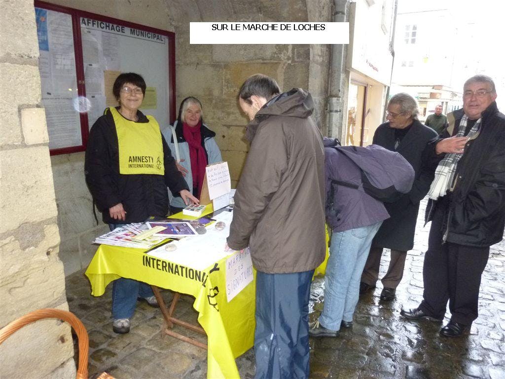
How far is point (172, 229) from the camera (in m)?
2.596
